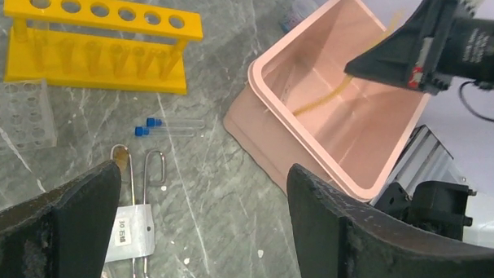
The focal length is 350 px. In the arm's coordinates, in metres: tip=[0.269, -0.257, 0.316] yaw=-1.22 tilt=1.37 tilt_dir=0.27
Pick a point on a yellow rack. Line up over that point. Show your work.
Yellow rack: pixel (72, 59)
Where the gripper would land: (103, 251)
Offset right in the picture ≈ -0.077 m
Offset up in the picture ≈ 0.232 m
Picture right, in the arm's axes = (cos(yaw), sin(yaw)) = (cos(-1.22), sin(-1.22)) = (0.344, -0.939)
Picture up, in the arm's axes = (-sin(yaw), cos(yaw)) = (0.939, 0.344)
Move = offset right × picture right + offset up × picture up = -0.077 × (0.344, -0.939) + 0.232 × (0.939, 0.344) = (0.191, 0.152) m
Goal = tip + move = (0.269, -0.257) + (0.191, 0.152) = (0.460, -0.105) m
Length of the move = √(0.191² + 0.152²) = 0.244 m
Lined up before the move (within 0.02 m)? 0.244 ≥ 0.02, so no
